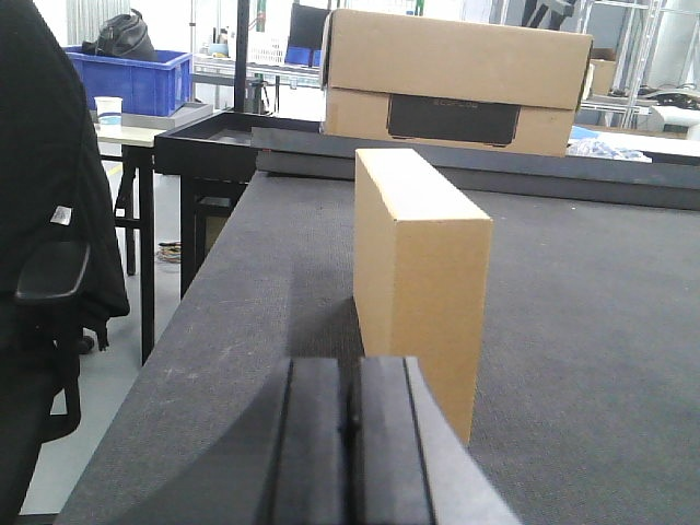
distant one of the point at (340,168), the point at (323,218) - the point at (340,168)
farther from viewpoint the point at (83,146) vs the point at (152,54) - the point at (152,54)
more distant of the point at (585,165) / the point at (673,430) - the point at (585,165)
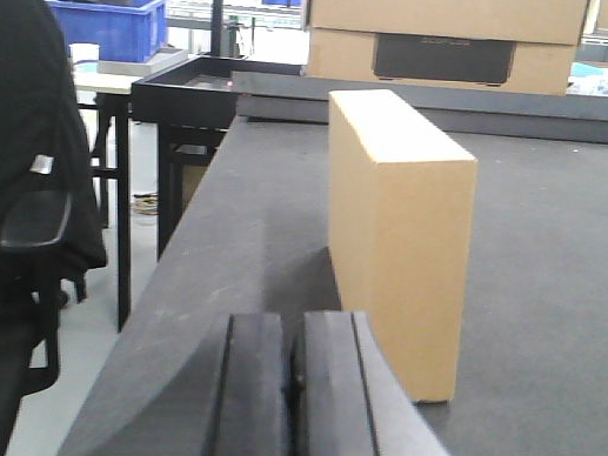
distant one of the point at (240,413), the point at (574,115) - the point at (574,115)
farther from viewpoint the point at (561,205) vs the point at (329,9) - the point at (329,9)
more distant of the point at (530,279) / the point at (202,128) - the point at (202,128)
